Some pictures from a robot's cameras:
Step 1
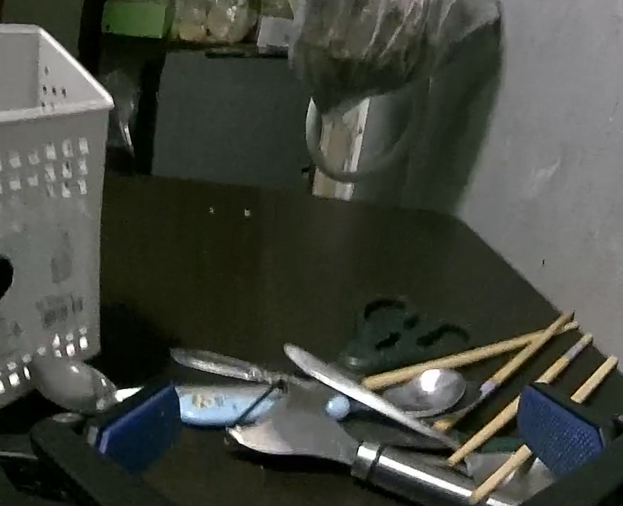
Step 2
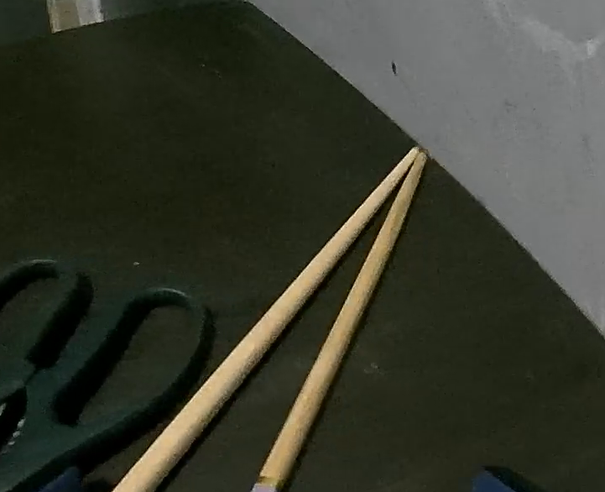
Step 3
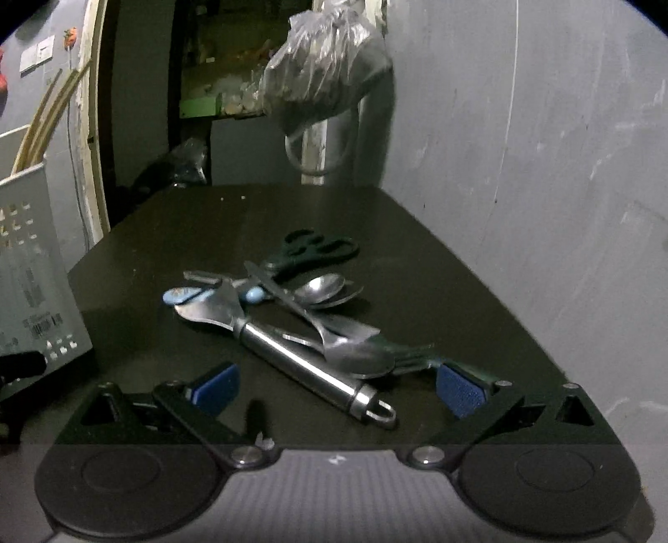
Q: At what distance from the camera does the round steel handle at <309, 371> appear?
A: 166 mm.
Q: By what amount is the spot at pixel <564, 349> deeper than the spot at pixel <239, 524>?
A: 170 mm.
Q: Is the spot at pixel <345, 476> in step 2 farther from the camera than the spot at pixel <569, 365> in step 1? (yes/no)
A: No.
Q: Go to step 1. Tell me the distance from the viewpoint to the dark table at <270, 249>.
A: 470 mm.
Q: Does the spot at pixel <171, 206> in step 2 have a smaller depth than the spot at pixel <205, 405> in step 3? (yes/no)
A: No.
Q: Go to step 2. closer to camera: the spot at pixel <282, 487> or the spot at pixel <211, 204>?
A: The spot at pixel <282, 487>.
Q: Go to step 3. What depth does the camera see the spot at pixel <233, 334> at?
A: 215 mm.
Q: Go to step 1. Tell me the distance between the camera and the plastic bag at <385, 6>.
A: 528 mm.
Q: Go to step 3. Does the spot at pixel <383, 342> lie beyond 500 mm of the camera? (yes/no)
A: No.
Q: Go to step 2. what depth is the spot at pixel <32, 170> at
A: 270 mm.
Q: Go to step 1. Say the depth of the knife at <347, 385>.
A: 269 mm.
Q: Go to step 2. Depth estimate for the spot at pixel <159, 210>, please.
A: 244 mm.
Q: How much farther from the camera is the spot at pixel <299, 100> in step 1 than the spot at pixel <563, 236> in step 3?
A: 1006 mm.
